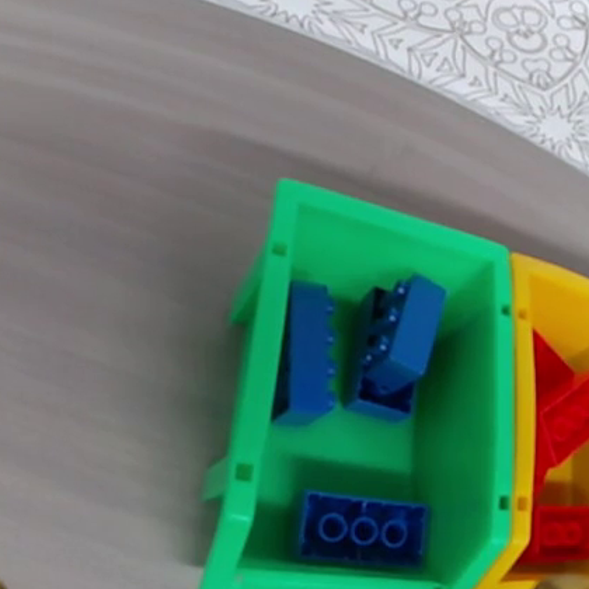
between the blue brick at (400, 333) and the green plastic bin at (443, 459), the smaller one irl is the blue brick.
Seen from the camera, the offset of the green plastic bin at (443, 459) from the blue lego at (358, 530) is 4.2 cm right, 3.3 cm up and 0.3 cm forward.
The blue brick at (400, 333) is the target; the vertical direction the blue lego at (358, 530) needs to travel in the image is up.
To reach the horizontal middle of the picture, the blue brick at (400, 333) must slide left.
